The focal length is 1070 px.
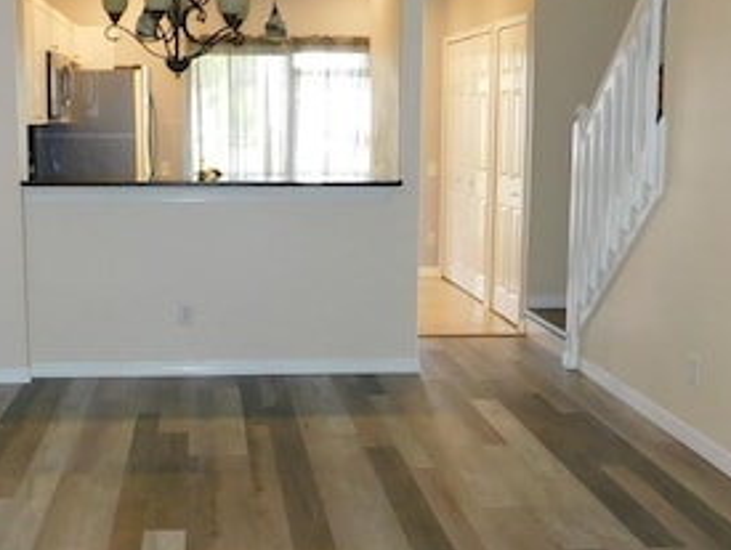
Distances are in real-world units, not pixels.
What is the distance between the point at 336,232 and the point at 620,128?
1594 mm

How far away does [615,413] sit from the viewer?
527 cm

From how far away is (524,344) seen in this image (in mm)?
6842

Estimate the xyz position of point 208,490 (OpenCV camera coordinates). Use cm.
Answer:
(-60, 82, 403)

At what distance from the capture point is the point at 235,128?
354 inches

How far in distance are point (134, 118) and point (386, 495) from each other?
4.15 m

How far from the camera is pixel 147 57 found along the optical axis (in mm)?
8851

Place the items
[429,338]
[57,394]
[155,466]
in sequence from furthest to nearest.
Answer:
[429,338]
[57,394]
[155,466]

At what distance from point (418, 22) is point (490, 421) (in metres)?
2.16

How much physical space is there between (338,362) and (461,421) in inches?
45.3

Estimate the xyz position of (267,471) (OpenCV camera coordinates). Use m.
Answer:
(-0.40, 0.79, 4.27)

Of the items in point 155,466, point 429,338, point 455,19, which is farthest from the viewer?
point 455,19

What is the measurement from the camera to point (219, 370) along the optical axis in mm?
5931

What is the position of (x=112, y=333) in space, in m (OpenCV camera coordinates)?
(-1.40, 0.32, 5.81)

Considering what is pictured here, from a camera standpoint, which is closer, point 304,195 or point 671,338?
point 671,338

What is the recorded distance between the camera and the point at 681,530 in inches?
148

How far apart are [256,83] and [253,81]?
0.10ft

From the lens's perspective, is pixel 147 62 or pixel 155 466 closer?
pixel 155 466

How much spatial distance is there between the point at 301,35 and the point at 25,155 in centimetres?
385

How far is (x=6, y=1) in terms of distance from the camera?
5.31m

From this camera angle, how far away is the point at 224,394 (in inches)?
217

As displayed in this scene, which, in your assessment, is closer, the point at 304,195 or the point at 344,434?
the point at 344,434

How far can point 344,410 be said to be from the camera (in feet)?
17.2
